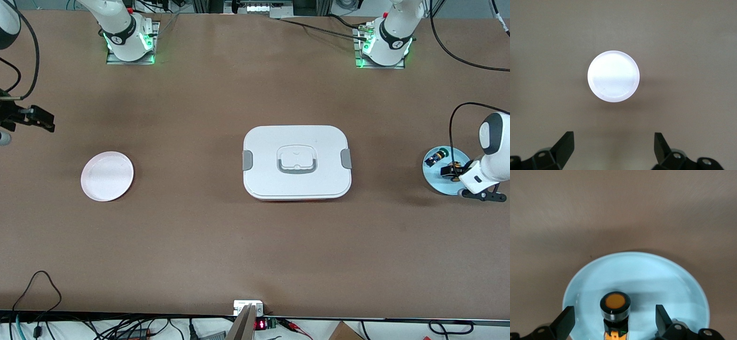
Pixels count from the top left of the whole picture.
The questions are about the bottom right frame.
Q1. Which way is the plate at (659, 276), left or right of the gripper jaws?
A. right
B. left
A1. A

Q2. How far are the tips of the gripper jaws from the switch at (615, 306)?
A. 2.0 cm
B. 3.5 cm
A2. A

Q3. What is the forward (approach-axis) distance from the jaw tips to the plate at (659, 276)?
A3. 1.3 cm

